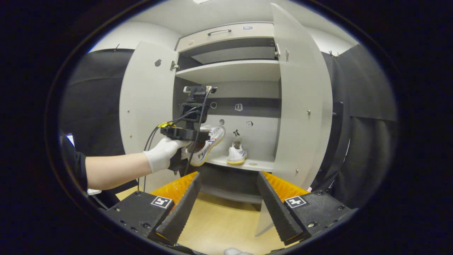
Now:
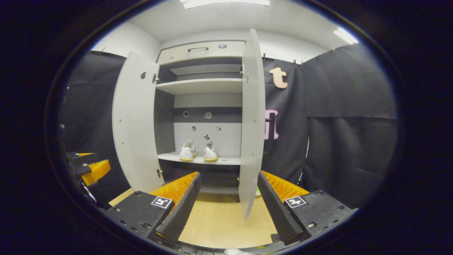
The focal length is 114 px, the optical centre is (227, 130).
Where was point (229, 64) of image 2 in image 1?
[259, 47]
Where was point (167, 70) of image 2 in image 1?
[188, 57]
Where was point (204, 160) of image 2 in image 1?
[227, 163]
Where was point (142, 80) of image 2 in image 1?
[157, 68]
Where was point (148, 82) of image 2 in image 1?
[165, 70]
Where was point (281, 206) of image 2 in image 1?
on the gripper
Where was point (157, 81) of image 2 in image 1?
[176, 69]
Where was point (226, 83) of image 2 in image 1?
[258, 66]
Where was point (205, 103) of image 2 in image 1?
[236, 94]
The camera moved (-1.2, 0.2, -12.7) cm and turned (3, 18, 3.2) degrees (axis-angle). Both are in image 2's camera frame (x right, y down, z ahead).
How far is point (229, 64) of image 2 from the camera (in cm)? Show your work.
Match in image 1: (259, 47)
Lens distortion: too large to triangulate
Depth by eye ≈ 57.9 cm
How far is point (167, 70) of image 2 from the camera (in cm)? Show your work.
Match in image 1: (188, 57)
Lens distortion: too large to triangulate
Depth by eye ≈ 55.7 cm
